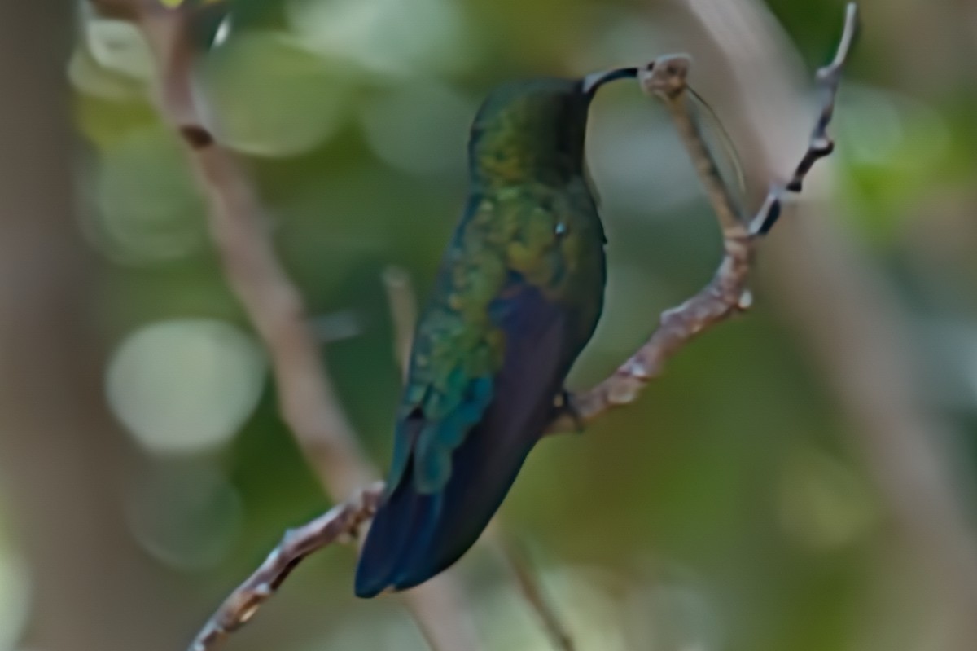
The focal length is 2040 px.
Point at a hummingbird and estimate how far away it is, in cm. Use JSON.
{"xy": [492, 329], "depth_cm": 37.5}
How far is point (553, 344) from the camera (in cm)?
36.7
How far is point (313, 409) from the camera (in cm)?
48.1
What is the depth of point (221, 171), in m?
0.491
